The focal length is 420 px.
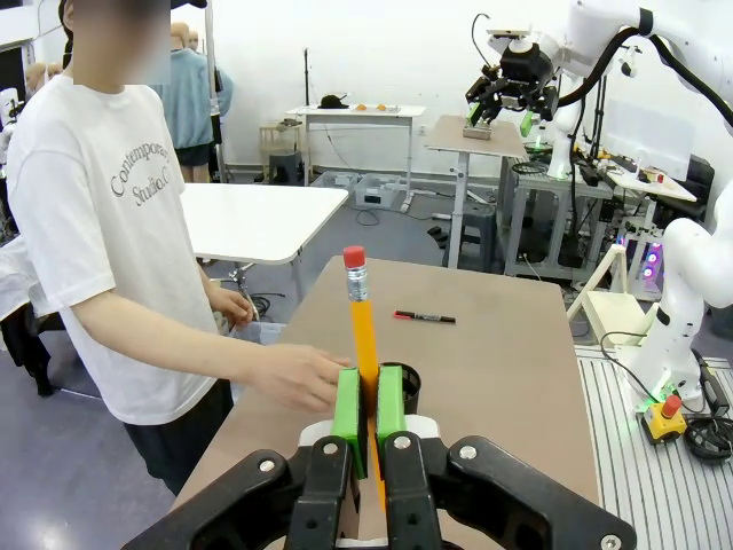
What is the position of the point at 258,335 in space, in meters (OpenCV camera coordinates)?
(-0.583, 0.268, 2.113)

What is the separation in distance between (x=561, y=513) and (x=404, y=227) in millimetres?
3433

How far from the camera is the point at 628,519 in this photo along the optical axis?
0.573 meters

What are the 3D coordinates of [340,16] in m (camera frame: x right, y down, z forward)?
(-0.300, -2.763, 3.683)

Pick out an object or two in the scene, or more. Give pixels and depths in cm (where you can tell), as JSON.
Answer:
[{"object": "red-and-black marker", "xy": [424, 317], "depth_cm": 87.5}, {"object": "yellow-orange pencil", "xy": [362, 331]}, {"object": "black mesh pen holder", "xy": [408, 384]}]

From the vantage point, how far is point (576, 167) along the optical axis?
2.359 metres

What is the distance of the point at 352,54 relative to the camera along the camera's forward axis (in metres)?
3.897

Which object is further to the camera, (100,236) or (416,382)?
(416,382)

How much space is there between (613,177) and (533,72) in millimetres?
2082

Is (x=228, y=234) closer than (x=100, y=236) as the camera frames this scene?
No

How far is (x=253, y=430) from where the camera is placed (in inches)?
24.46

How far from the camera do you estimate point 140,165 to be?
0.548m

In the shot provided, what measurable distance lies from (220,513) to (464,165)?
100.56 inches

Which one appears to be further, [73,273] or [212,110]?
[212,110]

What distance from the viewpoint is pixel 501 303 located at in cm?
92.6

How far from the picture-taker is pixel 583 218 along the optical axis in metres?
2.609

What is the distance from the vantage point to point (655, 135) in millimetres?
1966

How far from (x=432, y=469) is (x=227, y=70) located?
509.8cm
